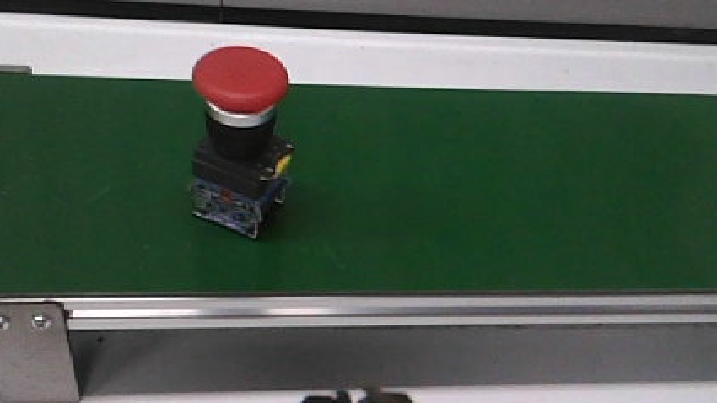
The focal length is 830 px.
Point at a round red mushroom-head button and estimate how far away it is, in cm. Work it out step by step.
Location: (242, 78)
Edges: (193, 79), (287, 79)
Apparent size = 287 - 193 = 94 px
Real size: about 3.6 cm
Distance from the camera = focal length * real size / apparent size = 830 * 3.6 / 94 = 31.8 cm
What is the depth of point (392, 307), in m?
0.356
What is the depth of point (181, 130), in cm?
41.0
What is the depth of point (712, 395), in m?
0.420
